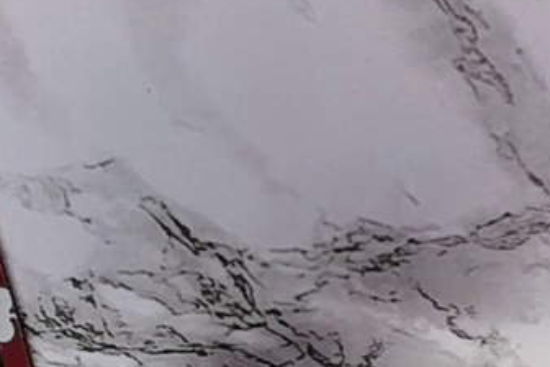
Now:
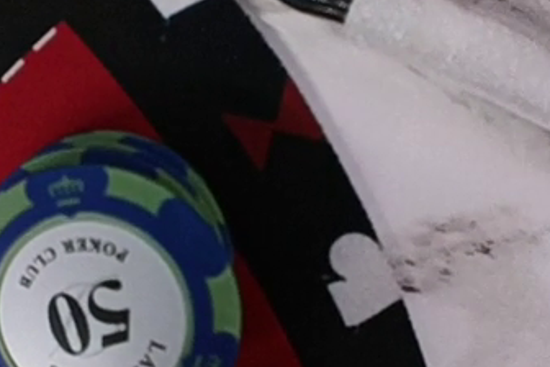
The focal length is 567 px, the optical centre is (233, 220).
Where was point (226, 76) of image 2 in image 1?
out of view
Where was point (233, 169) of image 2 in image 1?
out of view
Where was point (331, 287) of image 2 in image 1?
out of view
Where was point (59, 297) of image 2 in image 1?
out of view
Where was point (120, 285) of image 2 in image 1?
out of view
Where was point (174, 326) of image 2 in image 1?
out of view
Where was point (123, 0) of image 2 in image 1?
out of view
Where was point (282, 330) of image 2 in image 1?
out of view
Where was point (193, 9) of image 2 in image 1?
out of view
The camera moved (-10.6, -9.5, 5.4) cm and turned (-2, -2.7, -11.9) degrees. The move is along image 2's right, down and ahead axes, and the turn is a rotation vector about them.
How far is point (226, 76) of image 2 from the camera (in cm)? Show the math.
Match in image 1: out of view, so can't triangulate
Depth by eye ≈ 8.8 cm
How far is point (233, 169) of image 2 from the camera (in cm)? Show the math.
Match in image 1: out of view, so can't triangulate
Depth by eye ≈ 8.9 cm
